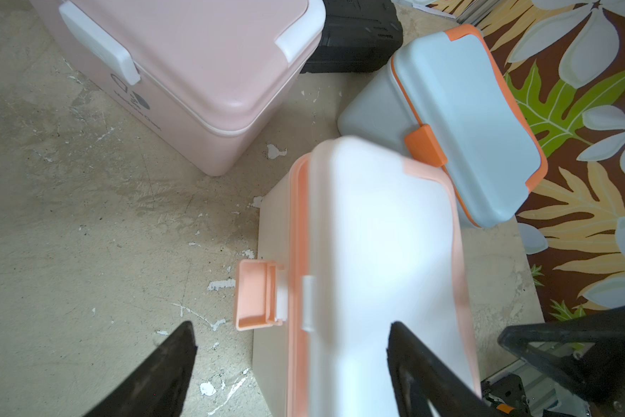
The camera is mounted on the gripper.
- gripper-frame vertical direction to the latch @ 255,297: down
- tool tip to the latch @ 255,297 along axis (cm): 6.0
